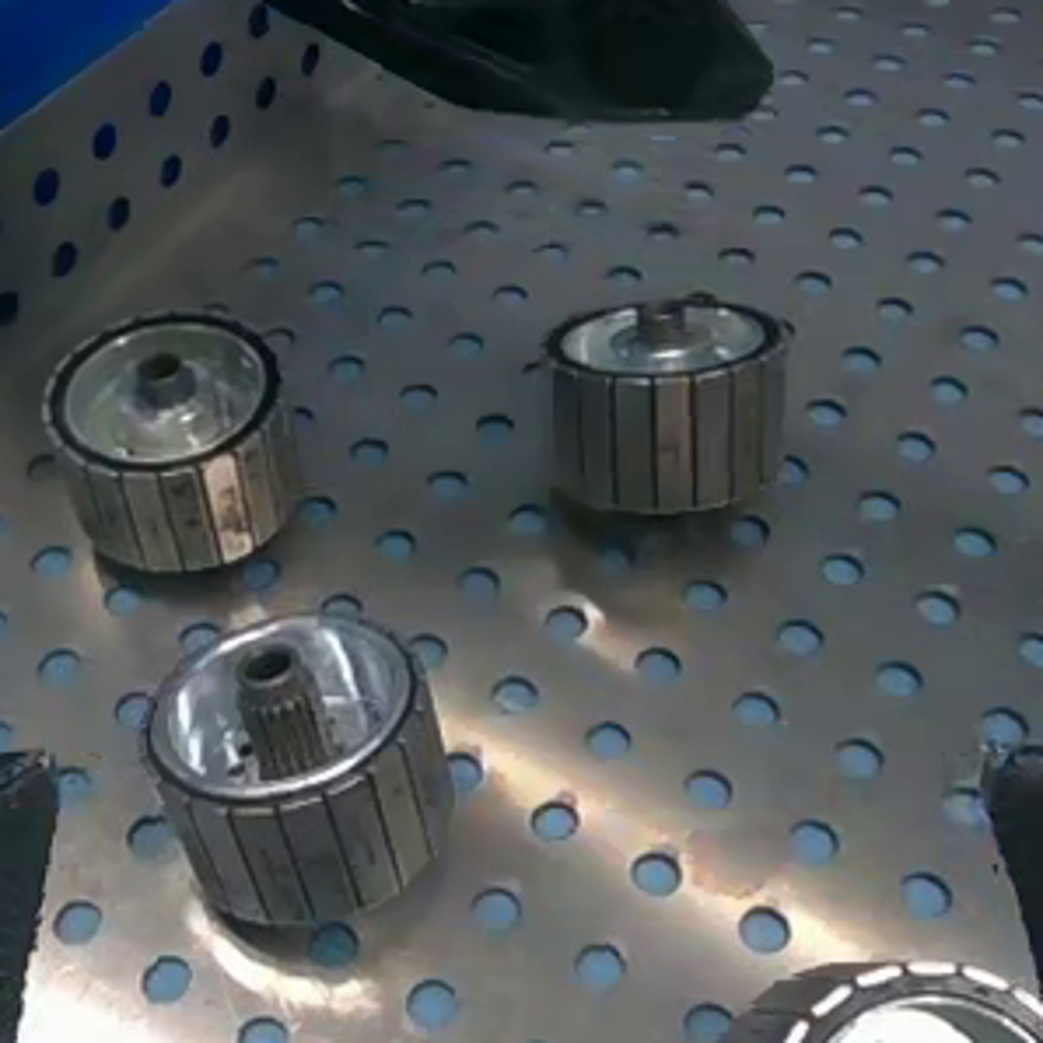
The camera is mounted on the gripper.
The width across the ribbed roller @ (666, 386) works out to 3.8 cm.
The metal roller @ (166, 414) has a width of 3.9 cm.
Measured from the camera, the ribbed roller @ (666, 386) is 22.3 cm away.
